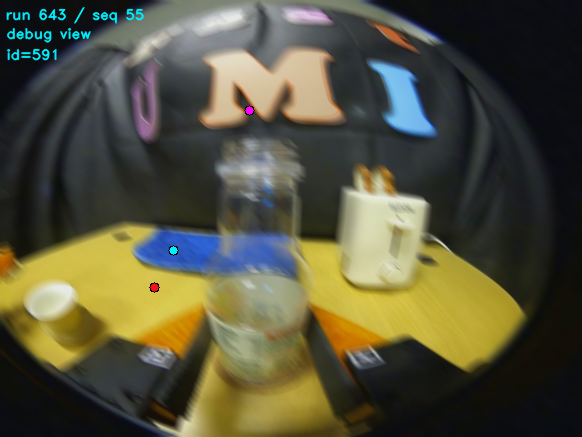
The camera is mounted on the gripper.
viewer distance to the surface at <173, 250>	29.8 cm.
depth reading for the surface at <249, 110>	37.2 cm.
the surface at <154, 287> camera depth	20.6 cm.
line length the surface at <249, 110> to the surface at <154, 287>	43.9 cm.
